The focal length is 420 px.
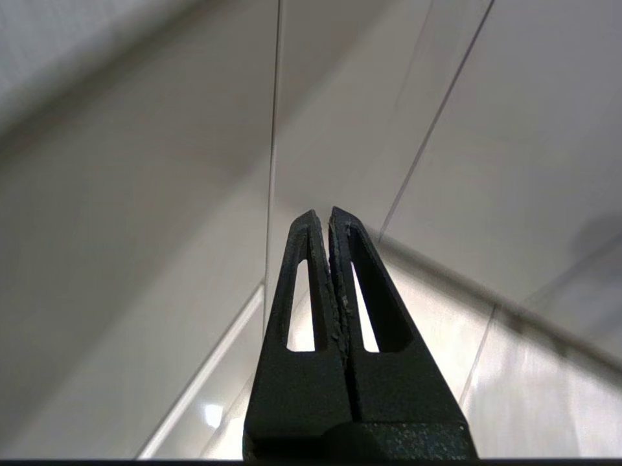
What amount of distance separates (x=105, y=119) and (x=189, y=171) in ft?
0.226

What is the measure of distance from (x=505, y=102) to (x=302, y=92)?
39.3 cm

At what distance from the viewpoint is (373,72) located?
16.59 inches

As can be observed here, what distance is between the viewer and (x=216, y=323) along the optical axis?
0.382 meters

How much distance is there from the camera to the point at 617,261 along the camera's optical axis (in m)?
0.680

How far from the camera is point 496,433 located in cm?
83.8

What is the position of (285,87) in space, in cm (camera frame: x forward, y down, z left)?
(26.9, -9.3, 1.7)

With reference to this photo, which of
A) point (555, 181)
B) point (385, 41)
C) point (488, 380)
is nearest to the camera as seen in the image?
point (385, 41)

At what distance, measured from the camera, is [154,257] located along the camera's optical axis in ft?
0.772

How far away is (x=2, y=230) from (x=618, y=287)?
2.787ft

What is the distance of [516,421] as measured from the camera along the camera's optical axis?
0.852 m

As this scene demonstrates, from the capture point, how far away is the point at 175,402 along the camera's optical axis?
0.392 meters

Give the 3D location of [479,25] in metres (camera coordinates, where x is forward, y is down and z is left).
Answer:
(0.520, -0.252, -0.204)

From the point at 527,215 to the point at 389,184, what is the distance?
23.9cm

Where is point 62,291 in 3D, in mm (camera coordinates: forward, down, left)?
(182, 26, 112)

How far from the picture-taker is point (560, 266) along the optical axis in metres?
0.750

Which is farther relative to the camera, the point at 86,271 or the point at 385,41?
the point at 385,41

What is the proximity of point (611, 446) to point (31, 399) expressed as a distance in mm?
1041

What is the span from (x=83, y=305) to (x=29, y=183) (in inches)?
3.16

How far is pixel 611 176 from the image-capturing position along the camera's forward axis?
0.579m

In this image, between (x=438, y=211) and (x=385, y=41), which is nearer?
(x=385, y=41)

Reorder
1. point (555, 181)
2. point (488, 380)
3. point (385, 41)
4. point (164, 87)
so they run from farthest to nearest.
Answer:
1. point (488, 380)
2. point (555, 181)
3. point (385, 41)
4. point (164, 87)

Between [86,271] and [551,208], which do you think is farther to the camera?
[551,208]
